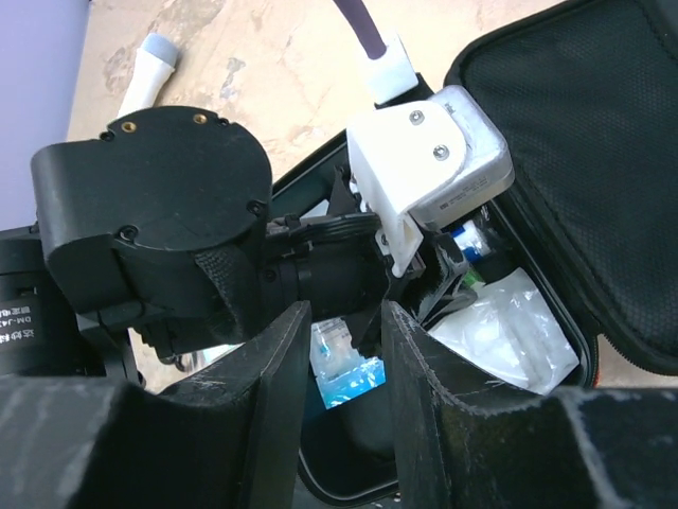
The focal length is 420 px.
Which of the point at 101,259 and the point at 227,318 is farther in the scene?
the point at 227,318

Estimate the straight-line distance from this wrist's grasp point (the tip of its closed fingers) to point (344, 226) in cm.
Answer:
5.5

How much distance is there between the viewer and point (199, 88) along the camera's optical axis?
0.550 metres

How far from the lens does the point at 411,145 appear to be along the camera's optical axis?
150mm

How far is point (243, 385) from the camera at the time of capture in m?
0.074

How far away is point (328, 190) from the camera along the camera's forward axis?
383 mm

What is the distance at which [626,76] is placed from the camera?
0.926 ft

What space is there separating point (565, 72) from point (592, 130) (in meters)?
0.049

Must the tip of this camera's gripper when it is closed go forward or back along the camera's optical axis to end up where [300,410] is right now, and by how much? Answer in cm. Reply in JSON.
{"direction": "back", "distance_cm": 2.7}

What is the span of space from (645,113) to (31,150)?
840mm

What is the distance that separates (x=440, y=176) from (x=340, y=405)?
28.8 centimetres

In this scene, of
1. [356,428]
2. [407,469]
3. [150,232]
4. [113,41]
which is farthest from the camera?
[113,41]

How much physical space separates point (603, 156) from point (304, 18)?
0.381 meters

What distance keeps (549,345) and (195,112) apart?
285 millimetres

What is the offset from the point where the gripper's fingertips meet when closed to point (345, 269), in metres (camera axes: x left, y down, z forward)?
(-0.001, -0.014, 0.057)

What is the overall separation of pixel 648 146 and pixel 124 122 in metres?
0.294

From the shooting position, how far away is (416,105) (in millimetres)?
152

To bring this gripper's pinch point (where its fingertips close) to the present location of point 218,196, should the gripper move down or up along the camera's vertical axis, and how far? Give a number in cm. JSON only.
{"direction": "up", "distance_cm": 3.7}

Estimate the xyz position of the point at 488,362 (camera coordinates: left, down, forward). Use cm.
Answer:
(-10.5, 7.5, 31.0)

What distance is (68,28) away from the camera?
73.7 centimetres

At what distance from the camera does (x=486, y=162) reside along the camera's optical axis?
14.4cm

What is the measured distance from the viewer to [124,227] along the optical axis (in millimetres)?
116

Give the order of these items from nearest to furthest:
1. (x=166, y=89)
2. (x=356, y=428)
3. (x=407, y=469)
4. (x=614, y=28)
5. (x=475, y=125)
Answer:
(x=407, y=469) → (x=475, y=125) → (x=614, y=28) → (x=356, y=428) → (x=166, y=89)

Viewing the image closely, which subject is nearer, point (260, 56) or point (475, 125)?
point (475, 125)

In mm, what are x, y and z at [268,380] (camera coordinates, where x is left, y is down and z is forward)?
(15, 23, 79)

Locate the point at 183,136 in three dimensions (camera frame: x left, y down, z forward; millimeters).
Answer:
(51, -39, 130)

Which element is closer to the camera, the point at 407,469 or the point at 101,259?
the point at 407,469
